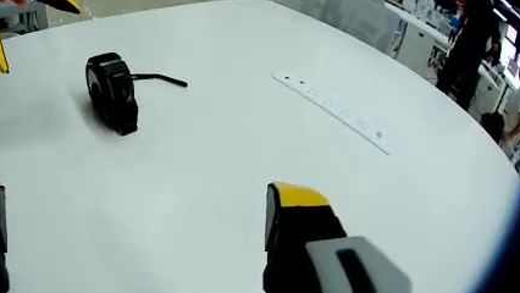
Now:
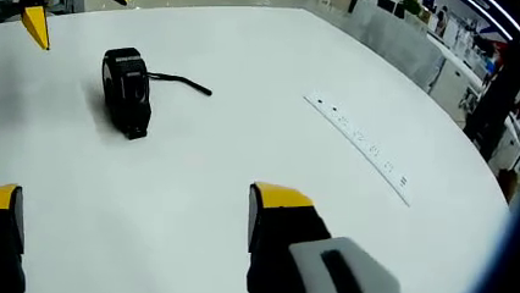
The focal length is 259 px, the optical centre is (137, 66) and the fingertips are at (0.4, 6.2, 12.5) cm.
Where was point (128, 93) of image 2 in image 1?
[116, 93]
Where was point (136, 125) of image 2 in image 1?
[127, 121]
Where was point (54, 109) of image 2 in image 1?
[45, 119]
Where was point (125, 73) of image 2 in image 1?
[110, 75]
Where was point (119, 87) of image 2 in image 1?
[106, 88]
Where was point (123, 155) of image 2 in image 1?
[116, 154]
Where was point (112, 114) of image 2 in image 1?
[102, 114]
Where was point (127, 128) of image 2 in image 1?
[120, 125]
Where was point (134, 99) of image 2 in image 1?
[123, 97]
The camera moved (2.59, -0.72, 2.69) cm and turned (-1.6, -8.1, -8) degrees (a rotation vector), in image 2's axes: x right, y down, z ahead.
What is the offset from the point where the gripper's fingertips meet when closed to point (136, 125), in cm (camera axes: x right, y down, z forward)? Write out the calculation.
Same point in image 1: (127, 121)
Lens distortion: small
With the camera's turn undone = (127, 121) rotated by (1.6, 8.1, 8) degrees = (156, 114)
Disparity in x = 156 - 136 = 20 px
Pixels from centre = 156 - 137 = 19 px
Depth = (focal length * move right - pixels from centre * move ahead) / disparity = (259 * 2.59 - 19 * 2.69) / 20 = (670.81 - 51.11) / 20 = 619.7 / 20 = 31.0 cm
Right of the camera ~ -0.1 cm
Down from the camera ~ 7.3 cm
Offset = (right, down, depth) - fingertips = (-0.1, 7.3, 31.0) - (0.4, 6.2, 12.5) = (-0.5, 1.1, 18.5) cm
Between the fingers? no
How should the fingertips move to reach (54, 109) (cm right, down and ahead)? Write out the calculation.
Same point in image 1: (45, 119)
Lens distortion: too large to triangulate
Estimated depth ~ 34.5 cm
Right of the camera ~ -11.6 cm
Down from the camera ~ 6.0 cm
Offset = (right, down, depth) - fingertips = (-11.6, 6.0, 34.5) - (0.4, 6.2, 12.5) = (-12.0, -0.2, 22.0) cm
Between the fingers? no
